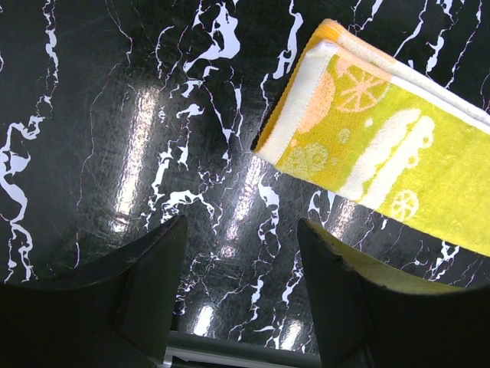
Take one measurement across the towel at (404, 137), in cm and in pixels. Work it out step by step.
Real span: about 12.5 cm
Edge pixels: (368, 207), (433, 81)
Span in pixels = sqrt((433 - 368)^2 + (207 - 81)^2) = 142 px
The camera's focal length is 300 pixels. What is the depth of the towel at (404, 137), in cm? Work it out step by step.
Distance from the camera = focal length * real span / span in pixels = 300 * 12.5 / 142 = 26.4 cm
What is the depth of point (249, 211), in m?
0.285
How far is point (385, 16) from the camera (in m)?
0.244
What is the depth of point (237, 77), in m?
0.245
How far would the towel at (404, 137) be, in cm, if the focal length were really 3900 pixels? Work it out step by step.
Distance from the camera = focal length * real span / span in pixels = 3900 * 12.5 / 142 = 343.3 cm
